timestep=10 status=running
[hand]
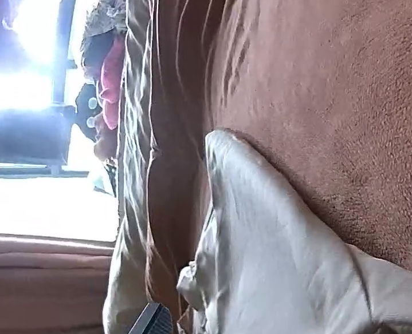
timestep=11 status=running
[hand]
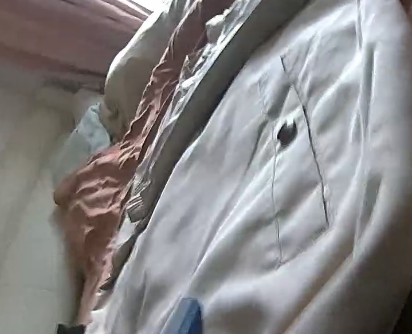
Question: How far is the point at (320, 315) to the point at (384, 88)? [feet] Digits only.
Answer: 0.3

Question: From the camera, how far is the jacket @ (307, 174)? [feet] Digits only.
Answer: 0.5

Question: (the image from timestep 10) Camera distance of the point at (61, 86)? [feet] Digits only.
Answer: 7.1

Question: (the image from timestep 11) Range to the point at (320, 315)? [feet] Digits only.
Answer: 0.3

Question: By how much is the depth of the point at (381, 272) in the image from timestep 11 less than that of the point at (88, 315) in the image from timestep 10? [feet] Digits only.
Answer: 5.0

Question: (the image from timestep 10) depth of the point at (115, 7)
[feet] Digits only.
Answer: 4.7

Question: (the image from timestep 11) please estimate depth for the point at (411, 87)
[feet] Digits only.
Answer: 0.4

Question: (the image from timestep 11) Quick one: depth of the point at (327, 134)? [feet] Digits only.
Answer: 0.5

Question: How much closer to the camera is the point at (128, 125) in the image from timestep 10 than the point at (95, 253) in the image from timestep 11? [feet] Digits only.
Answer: 0.9

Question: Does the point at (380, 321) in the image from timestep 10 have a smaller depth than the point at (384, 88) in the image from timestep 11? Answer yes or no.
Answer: Yes

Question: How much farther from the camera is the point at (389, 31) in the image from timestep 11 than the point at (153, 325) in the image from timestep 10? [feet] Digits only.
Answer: 0.1

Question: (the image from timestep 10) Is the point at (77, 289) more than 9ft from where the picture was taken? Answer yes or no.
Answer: No

